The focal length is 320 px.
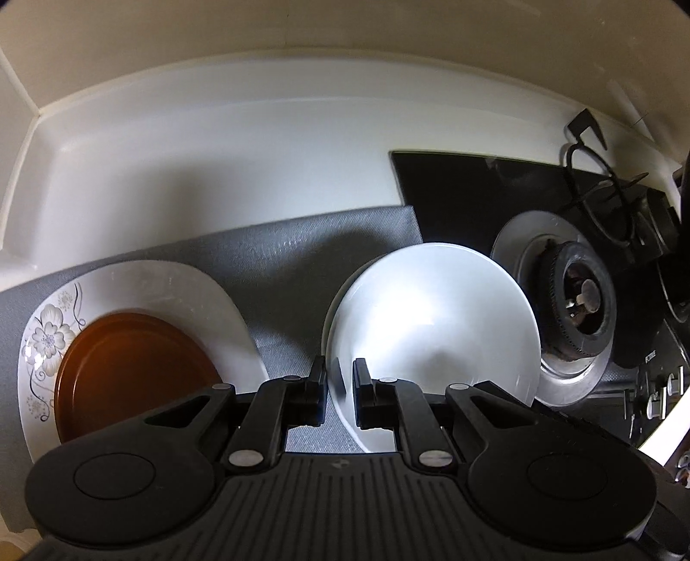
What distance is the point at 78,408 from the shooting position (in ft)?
0.544

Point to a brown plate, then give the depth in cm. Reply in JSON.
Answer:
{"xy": [134, 371], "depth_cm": 18.4}

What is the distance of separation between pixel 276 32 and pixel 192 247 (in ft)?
0.651

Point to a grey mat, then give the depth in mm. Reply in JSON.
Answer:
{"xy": [293, 268], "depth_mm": 232}

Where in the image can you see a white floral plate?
(52, 332)

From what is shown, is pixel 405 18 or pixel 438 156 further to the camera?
pixel 438 156

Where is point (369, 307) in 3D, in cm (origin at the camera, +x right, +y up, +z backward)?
(1.4, -0.9, -15.8)

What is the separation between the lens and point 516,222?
28.2cm

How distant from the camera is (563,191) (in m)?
0.317

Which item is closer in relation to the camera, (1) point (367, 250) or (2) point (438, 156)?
(1) point (367, 250)

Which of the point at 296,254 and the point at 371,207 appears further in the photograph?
the point at 371,207

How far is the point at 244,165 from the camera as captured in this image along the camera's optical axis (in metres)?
0.253

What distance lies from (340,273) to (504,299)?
0.120m

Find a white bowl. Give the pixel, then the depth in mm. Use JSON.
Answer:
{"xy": [431, 319], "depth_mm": 172}

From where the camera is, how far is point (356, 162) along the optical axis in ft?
0.890

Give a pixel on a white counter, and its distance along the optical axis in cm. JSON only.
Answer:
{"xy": [216, 173], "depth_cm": 24.7}

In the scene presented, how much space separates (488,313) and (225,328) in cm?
15.3

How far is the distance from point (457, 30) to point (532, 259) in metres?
0.237

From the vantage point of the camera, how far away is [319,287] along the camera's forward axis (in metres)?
0.232

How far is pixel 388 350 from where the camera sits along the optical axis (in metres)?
0.168

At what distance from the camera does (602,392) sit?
0.261m

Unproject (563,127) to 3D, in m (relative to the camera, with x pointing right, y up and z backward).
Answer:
(0.334, 0.240, -0.352)
